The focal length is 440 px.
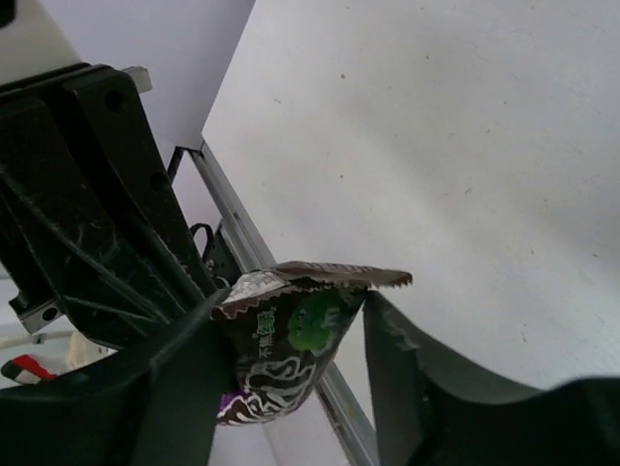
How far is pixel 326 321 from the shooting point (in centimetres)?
13.2

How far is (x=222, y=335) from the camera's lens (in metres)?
0.125

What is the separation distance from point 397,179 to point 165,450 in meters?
0.335

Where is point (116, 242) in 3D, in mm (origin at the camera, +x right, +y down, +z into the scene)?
(-70, 3, 161)

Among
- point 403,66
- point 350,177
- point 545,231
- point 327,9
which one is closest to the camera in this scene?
point 545,231

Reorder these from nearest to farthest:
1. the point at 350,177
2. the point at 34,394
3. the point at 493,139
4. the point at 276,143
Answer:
the point at 34,394, the point at 493,139, the point at 350,177, the point at 276,143

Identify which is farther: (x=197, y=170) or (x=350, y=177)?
(x=197, y=170)

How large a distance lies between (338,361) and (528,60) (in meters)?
0.293

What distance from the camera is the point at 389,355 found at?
0.093 meters

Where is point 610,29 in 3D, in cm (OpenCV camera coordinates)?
(18.3, -12.3, 26.7)

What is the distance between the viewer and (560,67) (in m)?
0.287

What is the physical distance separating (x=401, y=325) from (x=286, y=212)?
0.408 metres

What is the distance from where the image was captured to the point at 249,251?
569 mm

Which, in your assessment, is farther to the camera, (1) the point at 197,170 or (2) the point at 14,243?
(1) the point at 197,170

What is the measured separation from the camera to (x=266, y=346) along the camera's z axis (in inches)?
5.24

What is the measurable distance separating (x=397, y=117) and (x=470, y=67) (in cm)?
7.5

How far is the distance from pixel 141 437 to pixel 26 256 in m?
0.147

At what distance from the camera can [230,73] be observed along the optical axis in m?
0.662

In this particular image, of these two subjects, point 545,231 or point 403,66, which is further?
point 403,66

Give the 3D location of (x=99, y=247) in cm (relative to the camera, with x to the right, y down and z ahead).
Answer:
(-7.5, 0.5, 15.7)

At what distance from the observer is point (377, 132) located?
41.1cm

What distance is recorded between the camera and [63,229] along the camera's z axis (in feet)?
0.500

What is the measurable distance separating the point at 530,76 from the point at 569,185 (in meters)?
0.084
